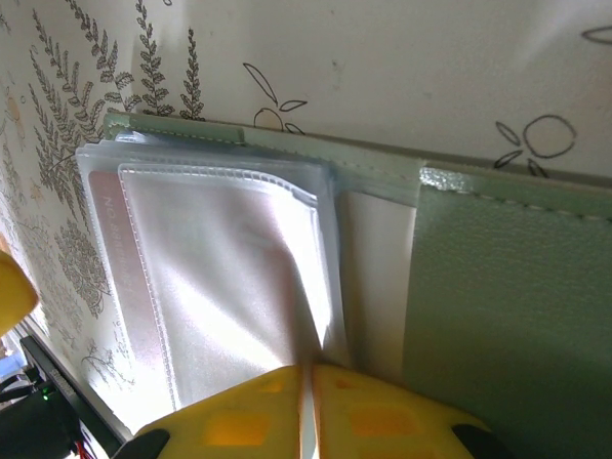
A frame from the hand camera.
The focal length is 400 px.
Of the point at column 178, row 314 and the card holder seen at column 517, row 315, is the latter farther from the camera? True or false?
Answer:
false
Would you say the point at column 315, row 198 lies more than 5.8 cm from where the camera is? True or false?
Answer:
true
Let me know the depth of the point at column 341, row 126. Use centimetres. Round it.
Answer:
roughly 7 cm
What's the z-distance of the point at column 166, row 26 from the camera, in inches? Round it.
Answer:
roughly 4 in
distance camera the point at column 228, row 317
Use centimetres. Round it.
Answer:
roughly 10 cm
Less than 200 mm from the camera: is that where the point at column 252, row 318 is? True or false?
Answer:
true
